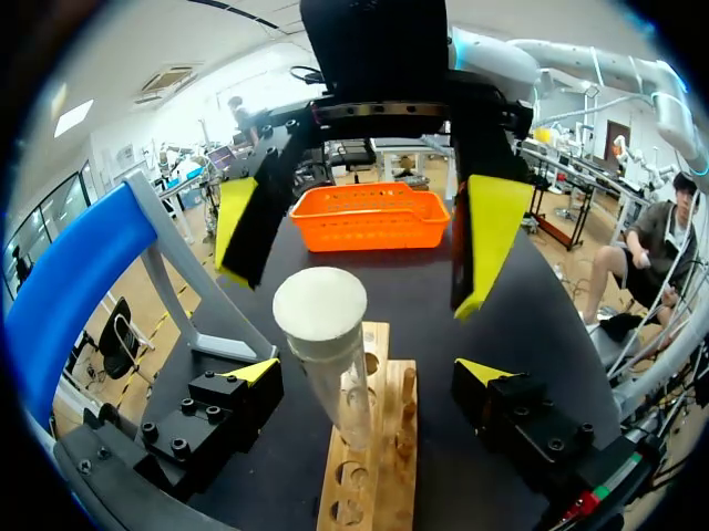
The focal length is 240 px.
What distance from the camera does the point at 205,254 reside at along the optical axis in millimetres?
2059

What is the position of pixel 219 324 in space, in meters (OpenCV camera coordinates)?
(-0.244, 0.080, 0.334)

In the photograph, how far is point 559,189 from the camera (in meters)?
2.92

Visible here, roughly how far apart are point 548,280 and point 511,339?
0.595ft

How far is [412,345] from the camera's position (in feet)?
0.94

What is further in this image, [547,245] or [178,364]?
[547,245]

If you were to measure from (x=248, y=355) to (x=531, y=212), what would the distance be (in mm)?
2687

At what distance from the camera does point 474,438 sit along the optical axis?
18.4 cm

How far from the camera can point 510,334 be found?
0.28 metres

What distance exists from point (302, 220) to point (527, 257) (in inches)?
17.72

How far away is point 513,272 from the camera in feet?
1.22

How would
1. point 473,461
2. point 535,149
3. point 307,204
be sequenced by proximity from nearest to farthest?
1. point 473,461
2. point 307,204
3. point 535,149

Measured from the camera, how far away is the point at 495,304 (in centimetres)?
32.1

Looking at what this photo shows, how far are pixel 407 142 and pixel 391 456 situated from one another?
1875mm

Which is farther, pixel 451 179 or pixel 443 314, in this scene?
pixel 451 179

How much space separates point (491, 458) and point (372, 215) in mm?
387

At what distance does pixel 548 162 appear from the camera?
1529mm

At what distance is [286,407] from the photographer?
231mm

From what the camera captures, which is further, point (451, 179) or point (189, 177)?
point (189, 177)

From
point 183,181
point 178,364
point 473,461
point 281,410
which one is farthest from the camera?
point 183,181

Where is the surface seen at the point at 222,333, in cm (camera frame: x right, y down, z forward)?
(-23.1, 9.1, 32.0)

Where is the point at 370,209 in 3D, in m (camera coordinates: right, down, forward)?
(0.010, -0.154, 0.525)

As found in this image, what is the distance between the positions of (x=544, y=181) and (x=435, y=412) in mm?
3213
